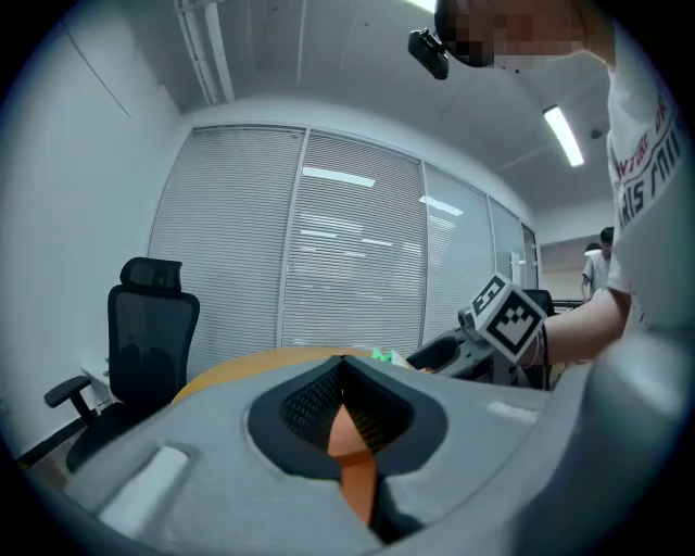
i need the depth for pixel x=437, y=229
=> It's roughly 1.34 m from the lens.
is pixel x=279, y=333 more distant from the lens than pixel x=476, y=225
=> No.
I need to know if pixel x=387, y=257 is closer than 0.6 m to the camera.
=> No.
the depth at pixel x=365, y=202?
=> Around 1.18 m.
